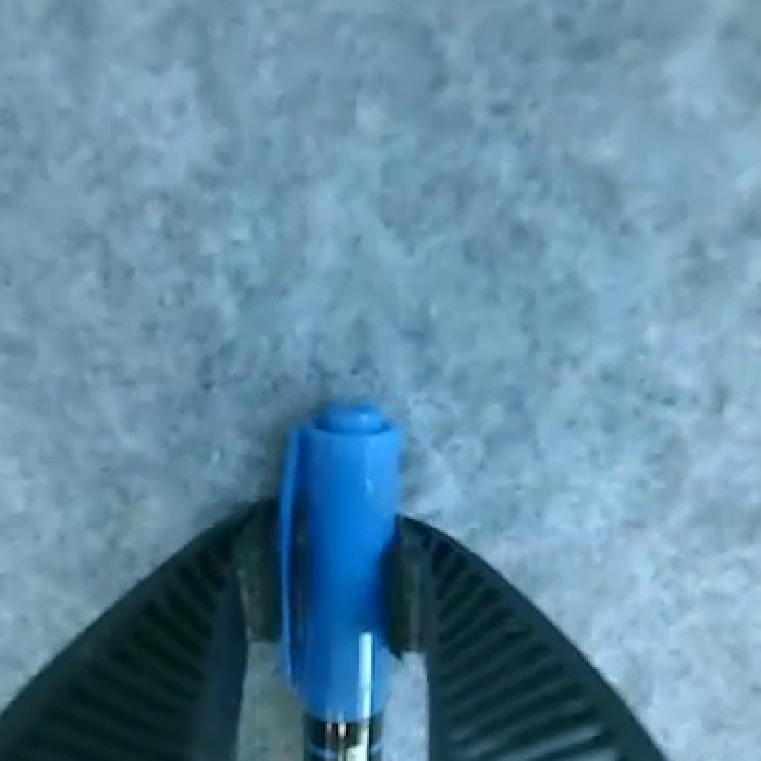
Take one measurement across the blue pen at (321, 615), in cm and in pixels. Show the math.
Actual span ≈ 1.4 cm
Opposite edges: (283, 614), (386, 618)
Apparent span = √((386 − 283)² + (618 − 614)²) = 103 px
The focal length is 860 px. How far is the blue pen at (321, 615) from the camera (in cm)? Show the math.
Distance from the camera = focal length × actual span ÷ apparent span = 860 × 1.4 ÷ 103 = 11.7 cm
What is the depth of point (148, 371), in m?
0.113
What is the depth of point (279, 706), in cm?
12.6
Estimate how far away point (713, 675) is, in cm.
12.8
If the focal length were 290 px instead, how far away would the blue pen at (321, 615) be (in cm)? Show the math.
Distance from the camera = focal length × actual span ÷ apparent span = 290 × 1.4 ÷ 103 = 3.9 cm
